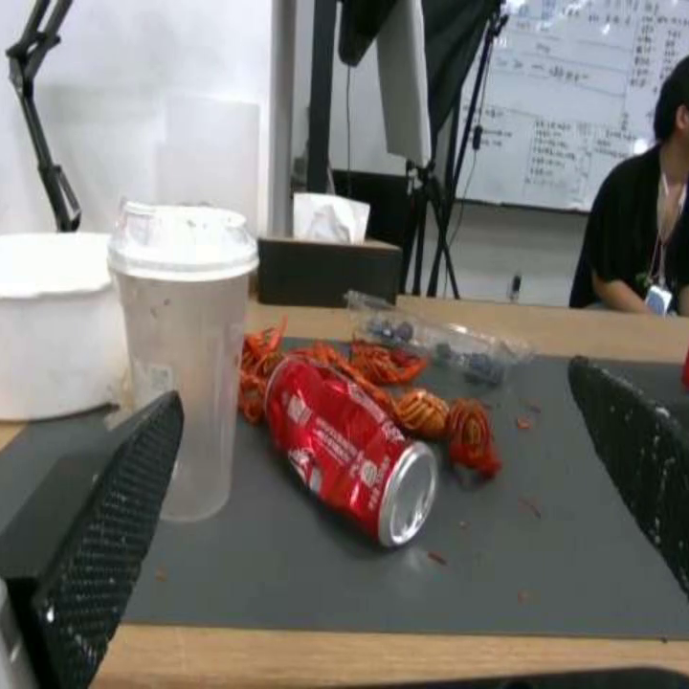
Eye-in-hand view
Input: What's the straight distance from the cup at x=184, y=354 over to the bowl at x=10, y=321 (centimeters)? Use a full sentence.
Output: Going straight from the cup at x=184, y=354 to the bowl at x=10, y=321 covers 19 centimeters.
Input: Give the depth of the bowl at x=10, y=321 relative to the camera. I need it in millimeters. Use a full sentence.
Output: From the viewpoint of this photo, the bowl at x=10, y=321 is 352 millimeters away.
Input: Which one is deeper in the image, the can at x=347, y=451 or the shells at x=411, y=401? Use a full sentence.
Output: Given the shells at x=411, y=401 and the can at x=347, y=451, the farther one from the lens is the shells.
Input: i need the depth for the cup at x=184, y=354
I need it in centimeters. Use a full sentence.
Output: The cup at x=184, y=354 appears at a camera distance of 26 centimeters.
